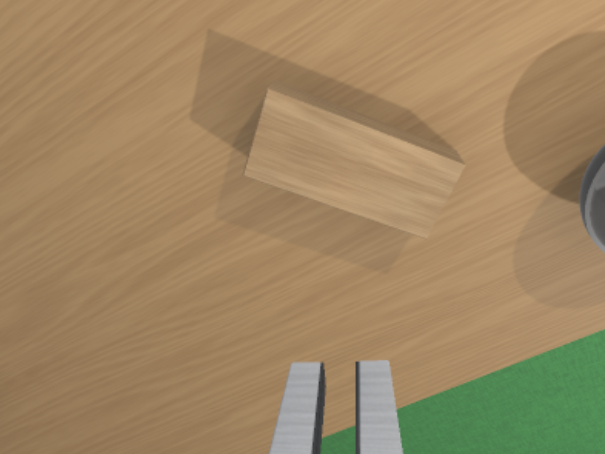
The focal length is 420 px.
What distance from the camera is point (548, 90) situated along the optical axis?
249 millimetres

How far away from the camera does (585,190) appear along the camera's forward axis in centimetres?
24.0

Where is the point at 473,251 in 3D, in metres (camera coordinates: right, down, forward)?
(0.133, 0.019, 0.310)

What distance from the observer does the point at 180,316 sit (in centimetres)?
37.4

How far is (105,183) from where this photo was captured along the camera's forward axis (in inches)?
12.67

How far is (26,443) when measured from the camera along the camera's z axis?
0.477 m

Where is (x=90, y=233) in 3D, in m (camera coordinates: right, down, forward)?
(-0.154, 0.004, 0.344)

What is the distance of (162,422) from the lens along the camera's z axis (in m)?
0.442

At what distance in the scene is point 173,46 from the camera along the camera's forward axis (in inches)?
10.64

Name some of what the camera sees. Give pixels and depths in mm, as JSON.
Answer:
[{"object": "block", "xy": [350, 160], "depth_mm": 258}]

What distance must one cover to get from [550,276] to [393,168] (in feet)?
0.552

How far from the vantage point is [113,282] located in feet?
1.195
